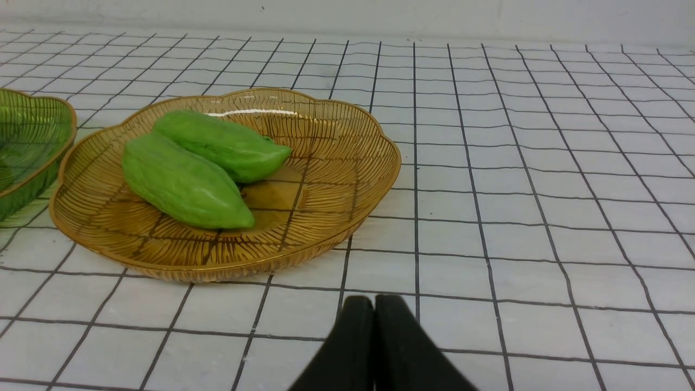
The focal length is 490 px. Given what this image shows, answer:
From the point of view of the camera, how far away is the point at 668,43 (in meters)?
0.71

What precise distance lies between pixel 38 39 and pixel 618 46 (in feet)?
2.74

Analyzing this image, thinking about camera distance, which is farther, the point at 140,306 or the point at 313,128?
the point at 313,128

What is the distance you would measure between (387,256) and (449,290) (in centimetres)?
5.1

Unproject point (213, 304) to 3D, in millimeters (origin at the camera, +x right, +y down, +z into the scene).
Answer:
(-90, 62, 308)

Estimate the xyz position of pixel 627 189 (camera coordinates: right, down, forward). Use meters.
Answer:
(0.227, -0.012, 0.418)

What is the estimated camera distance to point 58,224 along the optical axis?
0.32 m

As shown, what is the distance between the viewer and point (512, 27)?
0.72m

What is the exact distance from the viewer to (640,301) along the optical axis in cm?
31.3

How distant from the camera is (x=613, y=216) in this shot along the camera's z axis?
386mm

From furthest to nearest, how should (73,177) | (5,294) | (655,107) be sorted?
(655,107) > (73,177) > (5,294)

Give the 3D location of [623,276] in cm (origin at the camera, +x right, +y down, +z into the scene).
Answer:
(17.8, 4.8, 33.1)

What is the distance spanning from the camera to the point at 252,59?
0.66m

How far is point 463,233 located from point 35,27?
757 millimetres

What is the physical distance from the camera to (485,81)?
0.61 meters

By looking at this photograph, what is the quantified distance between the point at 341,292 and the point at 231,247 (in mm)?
89

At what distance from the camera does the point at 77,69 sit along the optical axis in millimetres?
625

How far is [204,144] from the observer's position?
1.270 feet

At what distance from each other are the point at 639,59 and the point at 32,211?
0.72 metres

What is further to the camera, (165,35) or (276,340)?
(165,35)

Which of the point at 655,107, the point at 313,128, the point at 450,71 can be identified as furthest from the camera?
the point at 450,71

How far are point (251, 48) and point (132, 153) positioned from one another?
36.5 cm

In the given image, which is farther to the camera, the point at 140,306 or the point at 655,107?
the point at 655,107
